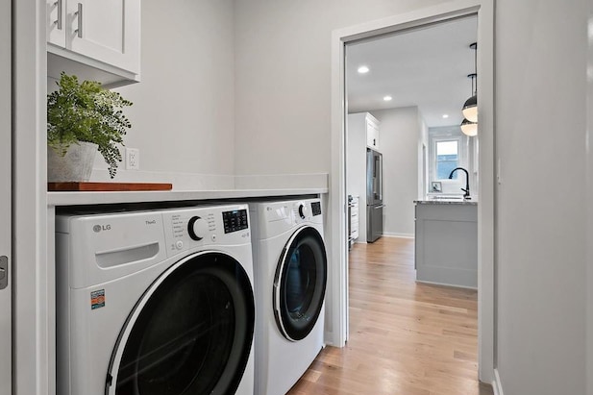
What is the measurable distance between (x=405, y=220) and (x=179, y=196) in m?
6.32

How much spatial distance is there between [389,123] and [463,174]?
341 centimetres

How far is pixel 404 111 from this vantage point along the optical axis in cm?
676

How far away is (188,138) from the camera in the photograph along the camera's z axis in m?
2.05

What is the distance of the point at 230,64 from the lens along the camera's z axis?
2386mm

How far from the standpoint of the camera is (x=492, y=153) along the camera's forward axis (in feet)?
5.45

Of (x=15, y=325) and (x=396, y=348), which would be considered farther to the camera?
(x=396, y=348)

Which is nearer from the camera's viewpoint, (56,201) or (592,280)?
(592,280)

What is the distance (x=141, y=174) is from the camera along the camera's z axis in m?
1.72

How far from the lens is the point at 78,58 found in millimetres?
1172

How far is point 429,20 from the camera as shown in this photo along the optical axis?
182cm

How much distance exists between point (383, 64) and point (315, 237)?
11.6ft

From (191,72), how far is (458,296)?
2994 millimetres

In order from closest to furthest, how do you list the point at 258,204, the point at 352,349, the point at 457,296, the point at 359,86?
the point at 258,204 < the point at 352,349 < the point at 457,296 < the point at 359,86

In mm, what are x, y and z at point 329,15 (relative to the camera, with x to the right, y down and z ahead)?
(210, -1166, 2072)

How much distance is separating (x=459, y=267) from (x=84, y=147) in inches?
135

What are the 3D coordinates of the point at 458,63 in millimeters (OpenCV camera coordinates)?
(2214, -1821, 4390)

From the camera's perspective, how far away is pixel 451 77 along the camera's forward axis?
494cm

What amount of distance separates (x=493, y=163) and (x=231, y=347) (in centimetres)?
153

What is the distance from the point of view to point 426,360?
1.90 meters

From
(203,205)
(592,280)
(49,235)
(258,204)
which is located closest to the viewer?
(592,280)

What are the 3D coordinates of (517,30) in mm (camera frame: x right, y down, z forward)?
(803, -607, 1168)
